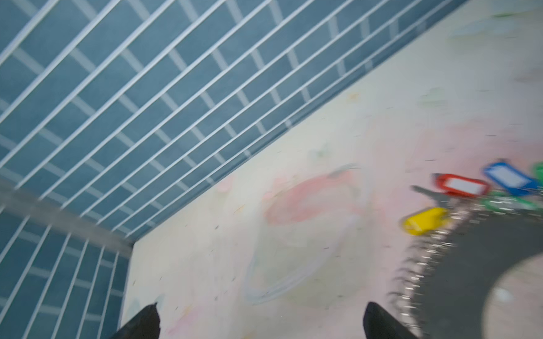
(1) What is the distance between the camera and point (372, 36) in m?
Solution: 0.478 m
(2) distance camera point (181, 287)
In m, please.
Solution: 0.376 m
(3) Camera-to-point (37, 259) range in m?
Solution: 0.394 m
(4) am i right that point (303, 99) is further from camera than point (277, 6)
Solution: Yep
(5) Camera-to-point (64, 137) range in m?
Solution: 0.381 m
(6) Please report the distance between the lens and point (179, 156). In m, please.
Solution: 0.482 m
(7) How far is point (277, 6) located from point (181, 287) in m?
Solution: 0.514 m
(8) Judging from the image, how far is point (303, 99) from point (179, 156) in m?
Solution: 0.317 m
